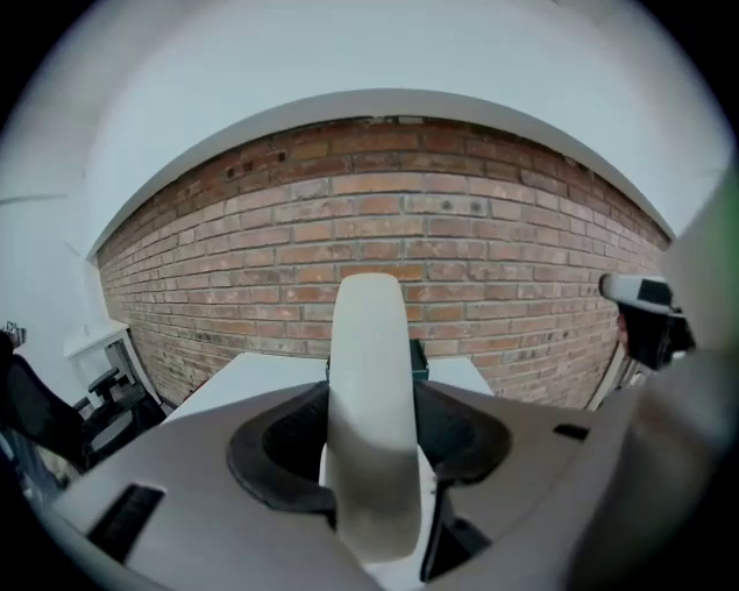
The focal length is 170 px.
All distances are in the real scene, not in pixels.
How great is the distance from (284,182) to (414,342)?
1.965ft

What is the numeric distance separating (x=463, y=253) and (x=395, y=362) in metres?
0.46

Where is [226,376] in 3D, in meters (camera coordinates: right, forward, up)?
(-0.459, 0.443, -0.260)

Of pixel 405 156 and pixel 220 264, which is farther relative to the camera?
pixel 220 264

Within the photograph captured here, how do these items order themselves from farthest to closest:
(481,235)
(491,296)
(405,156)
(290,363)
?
(290,363), (491,296), (481,235), (405,156)

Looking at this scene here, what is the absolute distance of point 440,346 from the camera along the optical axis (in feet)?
1.69

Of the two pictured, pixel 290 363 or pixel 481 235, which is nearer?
pixel 481 235

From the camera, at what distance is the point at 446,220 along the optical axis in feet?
1.39

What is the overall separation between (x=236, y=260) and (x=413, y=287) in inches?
22.06

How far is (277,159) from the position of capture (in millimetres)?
400

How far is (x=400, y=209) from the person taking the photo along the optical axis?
425mm

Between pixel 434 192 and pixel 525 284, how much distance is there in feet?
1.32

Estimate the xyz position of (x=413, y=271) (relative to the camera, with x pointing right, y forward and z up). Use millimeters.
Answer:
(120, 465, 65)

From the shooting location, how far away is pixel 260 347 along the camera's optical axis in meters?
0.56

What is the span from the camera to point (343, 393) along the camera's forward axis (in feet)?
0.26

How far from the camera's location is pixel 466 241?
434 mm

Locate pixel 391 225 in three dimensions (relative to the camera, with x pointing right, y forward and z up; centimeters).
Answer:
(5.7, 43.7, 18.4)

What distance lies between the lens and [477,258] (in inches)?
17.47

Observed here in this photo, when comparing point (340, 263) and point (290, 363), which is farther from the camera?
point (290, 363)

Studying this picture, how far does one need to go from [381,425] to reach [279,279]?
0.52 meters

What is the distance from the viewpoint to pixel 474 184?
1.282ft

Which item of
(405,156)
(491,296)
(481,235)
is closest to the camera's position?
(405,156)

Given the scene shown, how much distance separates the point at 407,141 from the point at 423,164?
7.8 centimetres
